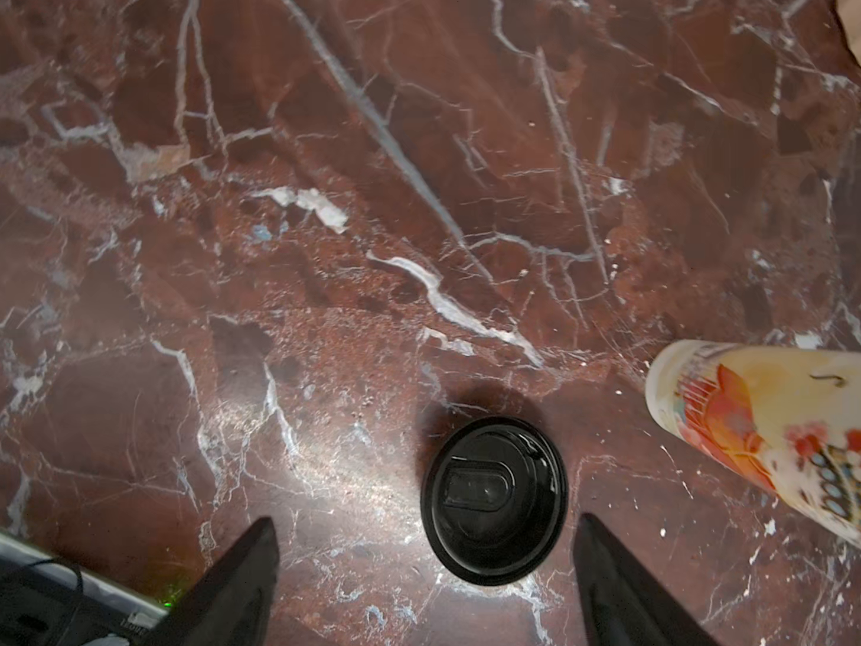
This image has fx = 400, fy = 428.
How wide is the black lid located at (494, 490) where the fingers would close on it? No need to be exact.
9 centimeters.
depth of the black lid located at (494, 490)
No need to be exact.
25 centimeters.
